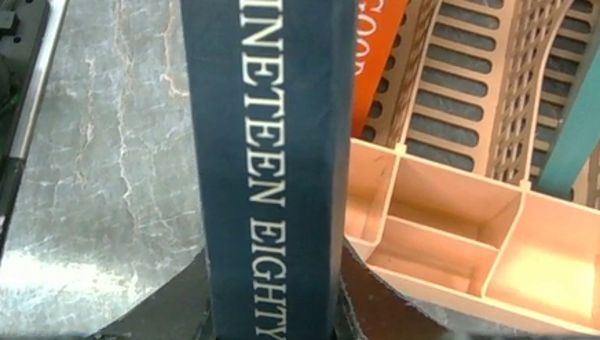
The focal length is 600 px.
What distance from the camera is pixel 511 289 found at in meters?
0.412

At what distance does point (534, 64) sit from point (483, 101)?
7.1cm

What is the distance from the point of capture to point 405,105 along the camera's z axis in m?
0.410

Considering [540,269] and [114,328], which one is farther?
[540,269]

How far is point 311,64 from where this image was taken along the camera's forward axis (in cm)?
5.7

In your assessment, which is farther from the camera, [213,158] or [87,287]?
[87,287]

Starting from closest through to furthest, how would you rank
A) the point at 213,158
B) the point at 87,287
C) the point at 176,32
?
1. the point at 213,158
2. the point at 87,287
3. the point at 176,32

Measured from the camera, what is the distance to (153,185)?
445 mm

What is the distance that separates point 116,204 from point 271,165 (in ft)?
1.301

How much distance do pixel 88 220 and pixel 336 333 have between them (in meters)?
0.384

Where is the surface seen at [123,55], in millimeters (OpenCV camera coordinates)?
(-146, -95, 487)

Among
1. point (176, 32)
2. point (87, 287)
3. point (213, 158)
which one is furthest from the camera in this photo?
point (176, 32)

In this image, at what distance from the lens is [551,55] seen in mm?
517

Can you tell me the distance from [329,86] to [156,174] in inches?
16.00

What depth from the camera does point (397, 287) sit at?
1.354 ft

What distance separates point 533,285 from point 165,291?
372 mm

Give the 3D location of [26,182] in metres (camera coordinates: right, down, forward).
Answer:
(-0.204, 0.009, 0.439)

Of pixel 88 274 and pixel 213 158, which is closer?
pixel 213 158

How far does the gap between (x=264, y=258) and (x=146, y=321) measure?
2.3 cm

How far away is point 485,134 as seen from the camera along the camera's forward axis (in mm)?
478

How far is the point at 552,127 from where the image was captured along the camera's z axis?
1.598 ft

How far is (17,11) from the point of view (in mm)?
485

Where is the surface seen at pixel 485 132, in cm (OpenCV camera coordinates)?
(14.8, -3.0, 47.8)
